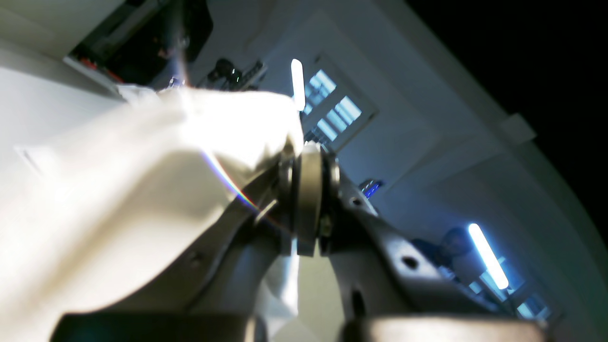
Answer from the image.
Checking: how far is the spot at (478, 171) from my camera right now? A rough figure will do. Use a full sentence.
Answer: The depth at the spot at (478, 171) is 2.6 metres.
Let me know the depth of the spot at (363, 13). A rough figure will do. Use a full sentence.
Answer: The spot at (363, 13) has a depth from the camera of 2.6 metres.
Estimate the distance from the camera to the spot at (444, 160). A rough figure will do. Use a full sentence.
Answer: The spot at (444, 160) has a depth from the camera of 2.7 metres.
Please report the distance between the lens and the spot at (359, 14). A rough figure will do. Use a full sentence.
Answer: From where the picture was taken, the spot at (359, 14) is about 2.6 metres away.
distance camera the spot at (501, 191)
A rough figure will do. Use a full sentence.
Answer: The estimated depth of the spot at (501, 191) from the camera is 2.6 metres.
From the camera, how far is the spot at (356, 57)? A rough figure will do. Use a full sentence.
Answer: From where the picture was taken, the spot at (356, 57) is about 2.7 metres away.
